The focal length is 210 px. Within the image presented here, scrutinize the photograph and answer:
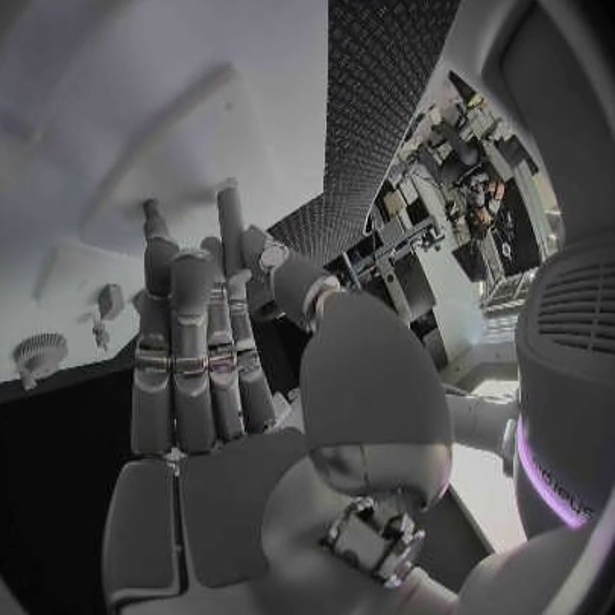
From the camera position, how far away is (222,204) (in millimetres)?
118

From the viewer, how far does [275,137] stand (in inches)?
4.56

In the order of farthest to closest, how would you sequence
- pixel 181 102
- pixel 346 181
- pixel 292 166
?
pixel 346 181 → pixel 292 166 → pixel 181 102

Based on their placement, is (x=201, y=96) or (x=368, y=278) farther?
(x=368, y=278)

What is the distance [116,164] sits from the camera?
59 mm

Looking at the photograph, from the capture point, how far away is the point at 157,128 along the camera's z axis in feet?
0.202

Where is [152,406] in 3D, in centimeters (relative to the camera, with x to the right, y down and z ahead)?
(-6.4, 3.3, 6.5)

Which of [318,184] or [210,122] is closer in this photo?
[210,122]

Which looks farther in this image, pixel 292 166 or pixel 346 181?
pixel 346 181

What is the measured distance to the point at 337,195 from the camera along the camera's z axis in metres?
0.262

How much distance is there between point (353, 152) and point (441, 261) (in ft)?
11.430

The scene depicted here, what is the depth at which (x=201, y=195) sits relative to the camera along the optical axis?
0.382 ft

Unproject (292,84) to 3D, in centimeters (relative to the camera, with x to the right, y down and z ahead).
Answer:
(-0.5, -9.8, 8.6)

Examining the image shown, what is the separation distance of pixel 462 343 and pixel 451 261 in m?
1.148

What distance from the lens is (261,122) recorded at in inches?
3.90

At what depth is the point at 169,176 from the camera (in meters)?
0.087

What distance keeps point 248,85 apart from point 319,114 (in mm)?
60

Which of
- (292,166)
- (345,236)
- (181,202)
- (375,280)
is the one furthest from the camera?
(375,280)

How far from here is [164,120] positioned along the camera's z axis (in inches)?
2.43

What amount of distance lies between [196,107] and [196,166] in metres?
0.032

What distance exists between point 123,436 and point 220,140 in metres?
0.545

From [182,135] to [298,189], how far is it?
0.130 metres

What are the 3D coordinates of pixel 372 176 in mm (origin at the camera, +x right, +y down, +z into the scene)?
(98, -150, 267)
